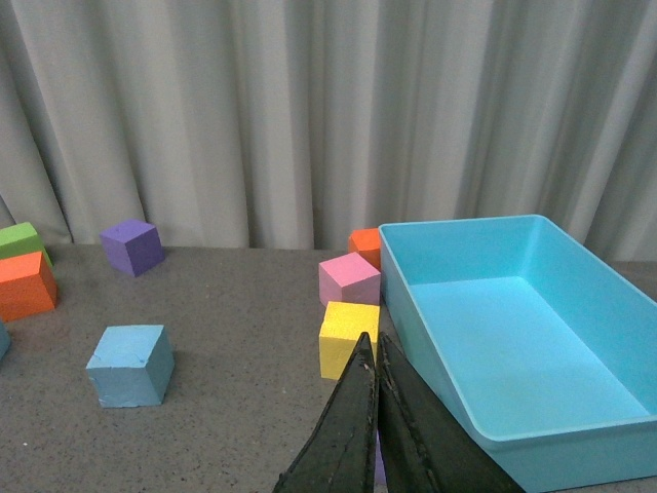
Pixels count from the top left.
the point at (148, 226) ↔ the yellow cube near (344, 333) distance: 0.392 m
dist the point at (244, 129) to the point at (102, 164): 0.223 m
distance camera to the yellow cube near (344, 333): 0.421 m
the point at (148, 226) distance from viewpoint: 0.641 m
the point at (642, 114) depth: 0.584 m
